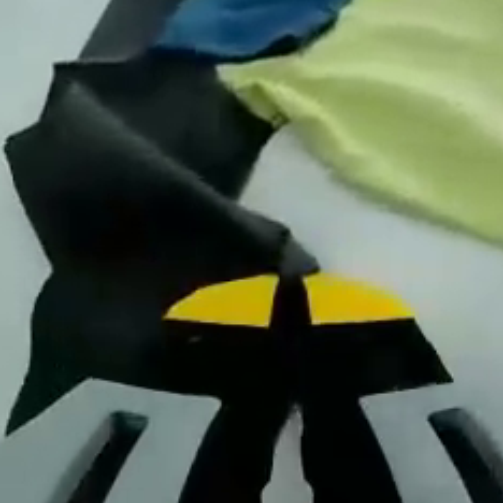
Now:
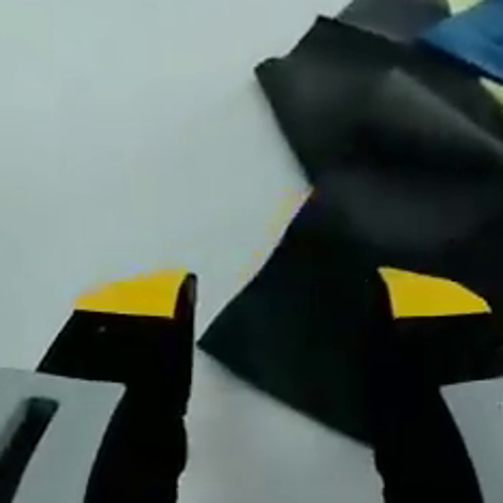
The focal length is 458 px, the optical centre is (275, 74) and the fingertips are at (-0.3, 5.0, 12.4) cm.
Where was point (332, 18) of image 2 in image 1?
[70, 61]
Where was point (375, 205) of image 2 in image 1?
[91, 301]
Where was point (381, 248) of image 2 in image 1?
[97, 352]
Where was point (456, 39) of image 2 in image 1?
[190, 26]
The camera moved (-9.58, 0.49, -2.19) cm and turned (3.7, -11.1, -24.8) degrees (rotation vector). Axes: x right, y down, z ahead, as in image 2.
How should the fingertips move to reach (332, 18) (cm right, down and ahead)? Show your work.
Same point in image 1: (70, 61)
Lens distortion: too large to triangulate
Depth ≈ 27.8 cm
Right of the camera = (x - centre x) · depth / focal length = (332 - 275) · 27.8 / 458 = 3.5 cm
Down from the camera = (y - centre y) · depth / focal length = (18 - 74) · 27.8 / 458 = -3.4 cm
Offset = (right, down, depth) - fingertips = (3.5, -3.4, 27.8) - (-0.3, 5.0, 12.4) = (3.8, -8.4, 15.4) cm
Would the fingertips close on that exact spot? no
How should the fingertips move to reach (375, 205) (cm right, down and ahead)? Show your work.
Same point in image 1: (91, 301)
Lens distortion: too large to triangulate
Depth ≈ 16.2 cm
Right of the camera ≈ 3.7 cm
Down from the camera ≈ 4.9 cm
Offset = (right, down, depth) - fingertips = (3.7, 4.9, 16.2) - (-0.3, 5.0, 12.4) = (4.0, -0.1, 3.8) cm
Would the fingertips close on that exact spot? no
